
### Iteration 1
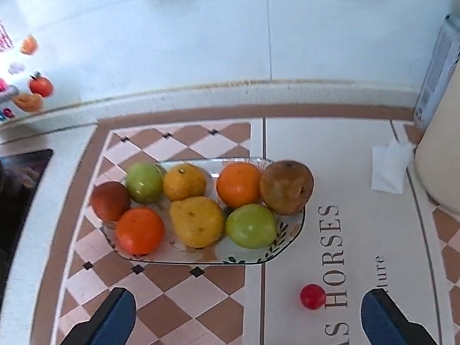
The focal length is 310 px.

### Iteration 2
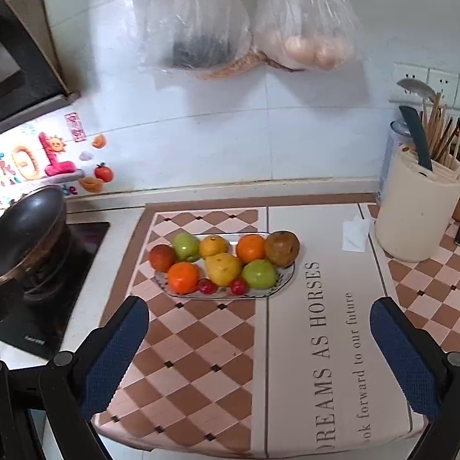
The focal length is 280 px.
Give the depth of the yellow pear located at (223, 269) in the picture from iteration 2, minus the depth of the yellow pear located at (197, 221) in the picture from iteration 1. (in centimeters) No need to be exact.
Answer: 14 centimeters
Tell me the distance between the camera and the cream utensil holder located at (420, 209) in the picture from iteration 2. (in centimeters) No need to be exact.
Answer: 45 centimeters
